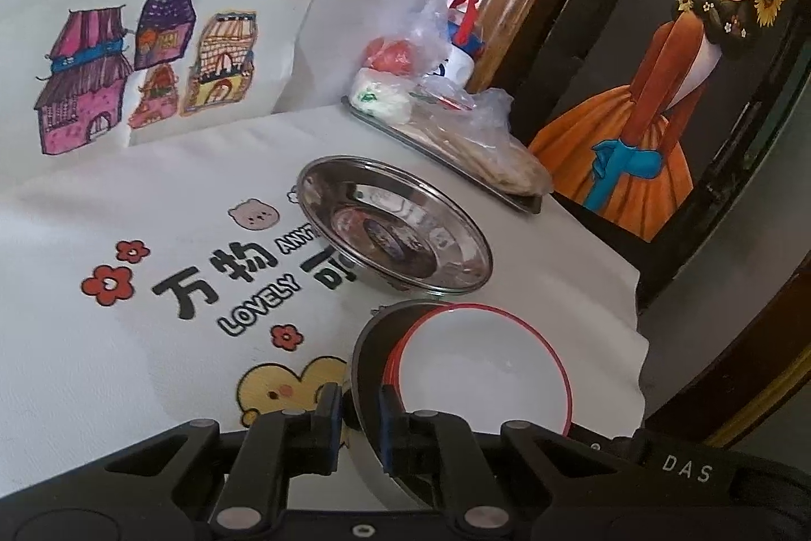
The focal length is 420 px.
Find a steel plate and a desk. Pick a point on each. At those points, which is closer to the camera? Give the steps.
Steel plate: at (395, 227), depth ≈ 35.4 cm
Desk: at (48, 357), depth ≈ 16.4 cm
Compare the depths: 16.4 < 35.4
Closer: desk
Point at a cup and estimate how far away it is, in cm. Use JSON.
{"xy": [458, 57], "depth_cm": 55.0}
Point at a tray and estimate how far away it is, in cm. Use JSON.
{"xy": [444, 154], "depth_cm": 51.7}
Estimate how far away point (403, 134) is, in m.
0.523
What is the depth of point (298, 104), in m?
0.490
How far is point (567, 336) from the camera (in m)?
0.358
